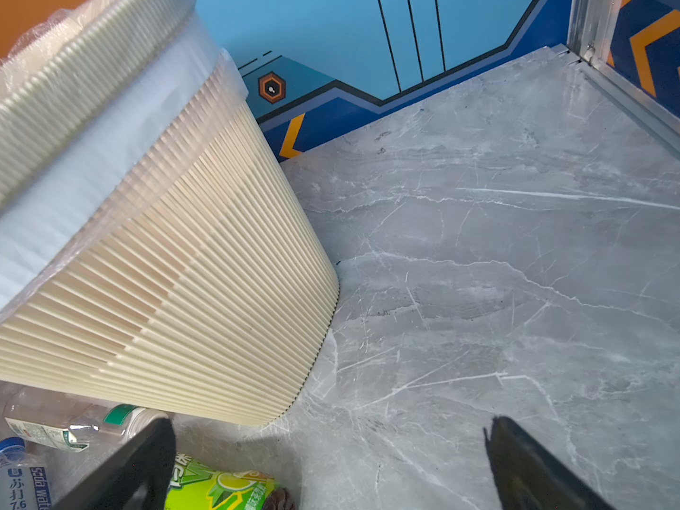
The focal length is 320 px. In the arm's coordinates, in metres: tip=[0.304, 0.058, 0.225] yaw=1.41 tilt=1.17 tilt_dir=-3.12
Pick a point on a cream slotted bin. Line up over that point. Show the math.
Cream slotted bin: pixel (181, 317)
Spot straight below the gripper: (436, 483)
Error right in the image ~ -0.110 m
Error up in the image ~ 0.072 m
Image right, in the arm's axes = (cos(yaw), sin(yaw)) = (cos(1.41), sin(1.41)) = (0.160, 0.987)
Image up, in the arm's axes = (-sin(yaw), cos(yaw)) = (-0.987, 0.160)
Move = error right * image right + error up * image up = -0.110 * (0.160, 0.987) + 0.072 * (-0.987, 0.160) = (-0.089, -0.097) m
New position = tip + move = (0.304, 0.058) + (-0.089, -0.097) = (0.215, -0.039) m
Distance to move = sqrt((-0.089)**2 + (-0.097)**2) = 0.132 m
Already lined up (within 0.02 m)? 0.132 >= 0.02, so no
